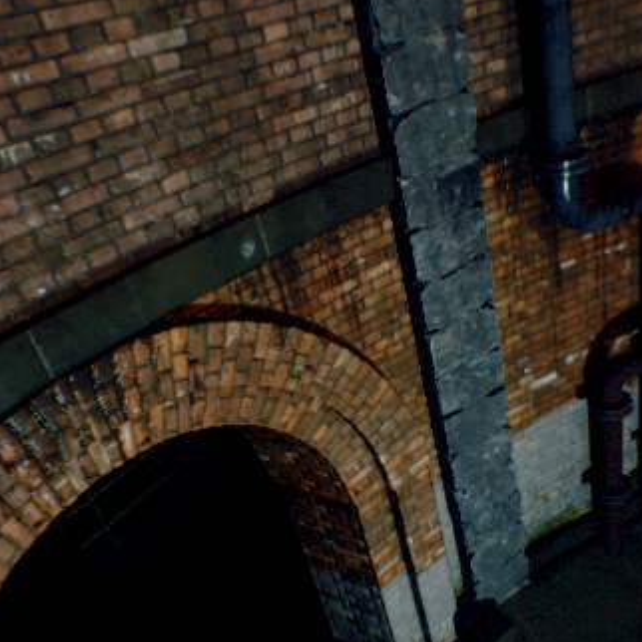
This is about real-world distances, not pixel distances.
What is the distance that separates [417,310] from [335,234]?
870 millimetres

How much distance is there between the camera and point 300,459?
4911mm

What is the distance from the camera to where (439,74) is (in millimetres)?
4083

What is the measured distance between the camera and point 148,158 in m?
3.33

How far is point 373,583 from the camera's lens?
212 inches

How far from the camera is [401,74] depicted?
13.0 feet

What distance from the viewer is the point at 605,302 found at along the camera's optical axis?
18.3 feet

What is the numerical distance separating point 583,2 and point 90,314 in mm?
3948

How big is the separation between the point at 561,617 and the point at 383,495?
251cm

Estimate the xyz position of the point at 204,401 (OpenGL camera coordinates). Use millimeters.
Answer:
(-684, -493, -3787)

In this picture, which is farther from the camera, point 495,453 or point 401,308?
point 495,453

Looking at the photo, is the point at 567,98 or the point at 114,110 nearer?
the point at 114,110

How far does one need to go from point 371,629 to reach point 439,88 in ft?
15.4

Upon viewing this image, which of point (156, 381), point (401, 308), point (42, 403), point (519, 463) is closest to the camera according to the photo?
point (42, 403)

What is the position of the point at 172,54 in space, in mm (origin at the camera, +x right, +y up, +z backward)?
(-734, 1314, -3332)

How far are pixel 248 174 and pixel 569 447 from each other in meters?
4.22

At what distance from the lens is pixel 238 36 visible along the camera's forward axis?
139 inches

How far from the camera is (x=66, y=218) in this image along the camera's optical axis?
121 inches

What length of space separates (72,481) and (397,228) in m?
2.57

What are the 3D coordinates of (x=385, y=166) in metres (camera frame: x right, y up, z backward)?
(0.42, 0.97, -4.16)

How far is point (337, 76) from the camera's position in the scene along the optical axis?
3.95m

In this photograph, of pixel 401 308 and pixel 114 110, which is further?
pixel 401 308

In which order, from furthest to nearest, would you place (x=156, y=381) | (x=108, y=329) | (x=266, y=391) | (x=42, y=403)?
(x=266, y=391) → (x=156, y=381) → (x=108, y=329) → (x=42, y=403)
